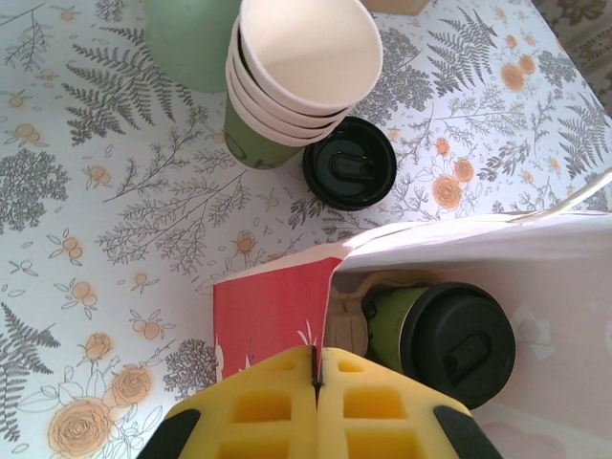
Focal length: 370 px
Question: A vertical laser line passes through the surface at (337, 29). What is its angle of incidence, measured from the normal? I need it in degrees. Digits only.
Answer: 6

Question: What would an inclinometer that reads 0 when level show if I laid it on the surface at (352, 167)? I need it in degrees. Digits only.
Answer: 5

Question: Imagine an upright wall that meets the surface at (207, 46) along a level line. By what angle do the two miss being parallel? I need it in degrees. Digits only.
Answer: 1

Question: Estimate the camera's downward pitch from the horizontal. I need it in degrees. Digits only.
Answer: 68

